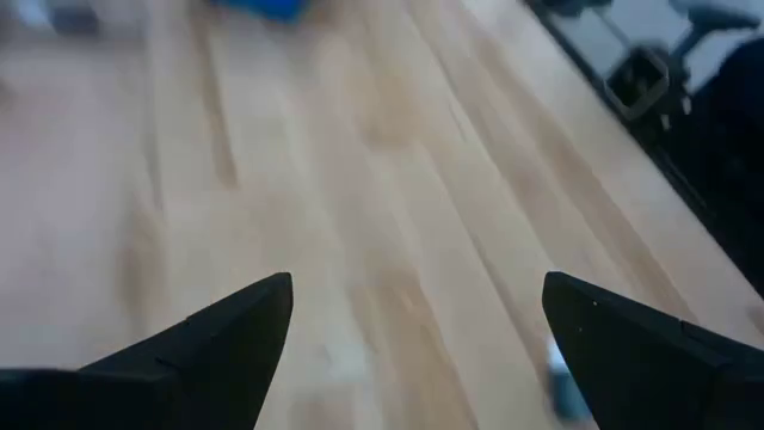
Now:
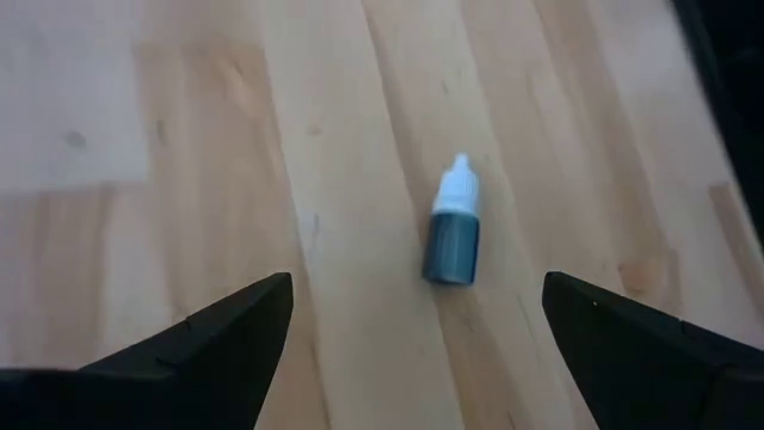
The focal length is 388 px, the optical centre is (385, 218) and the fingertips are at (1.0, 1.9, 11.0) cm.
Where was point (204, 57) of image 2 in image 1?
[385, 287]
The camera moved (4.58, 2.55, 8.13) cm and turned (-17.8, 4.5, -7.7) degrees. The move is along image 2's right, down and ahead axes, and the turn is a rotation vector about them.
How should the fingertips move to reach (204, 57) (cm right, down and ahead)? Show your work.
Match in image 1: (385, 287)
Lens distortion: small
With the camera's turn undone = (385, 287) rotated by (17.8, -4.5, 7.7) degrees = (353, 163)
Disparity in x = 353 - 204 = 149 px
Pixels from centre = 353 - 385 = -32 px
Depth = (focal length * move right - pixels from centre * move ahead) / disparity = (388 * 4.58 - (-32) * 8.13) / 149 = (1777.04 - (-260.16)) / 149 = 2037.2 / 149 = 13.7 cm
Right of the camera = (x - centre x) * depth / focal length = (204 - 385) * 13.7 / 388 = -6.4 cm
Down from the camera = (y - centre y) * depth / focal length = (57 - 218) * 13.7 / 388 = -5.7 cm
From the fingertips = (right, down, depth) - fingertips = (-6.4, -5.7, 13.7) - (1.0, 1.9, 11.0) = (-7.4, -7.6, 2.7) cm
Would the fingertips close on that exact spot? no
